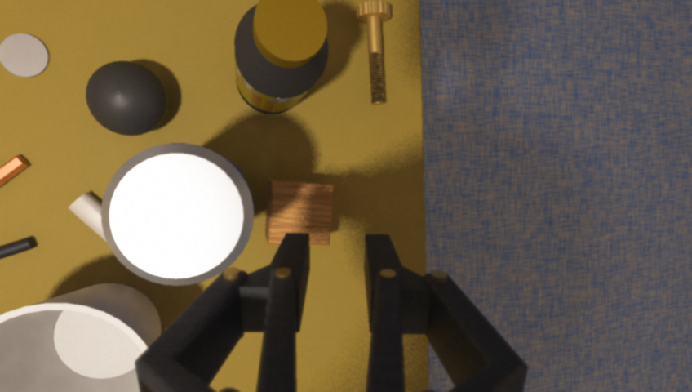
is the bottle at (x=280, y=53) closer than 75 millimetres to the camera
No.

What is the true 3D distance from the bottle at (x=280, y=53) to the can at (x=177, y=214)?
76 millimetres.

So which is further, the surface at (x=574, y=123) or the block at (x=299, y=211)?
The surface at (x=574, y=123).

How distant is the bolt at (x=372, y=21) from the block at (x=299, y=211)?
138 millimetres.

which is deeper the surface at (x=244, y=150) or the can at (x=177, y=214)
The surface at (x=244, y=150).

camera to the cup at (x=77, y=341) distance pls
264 millimetres.

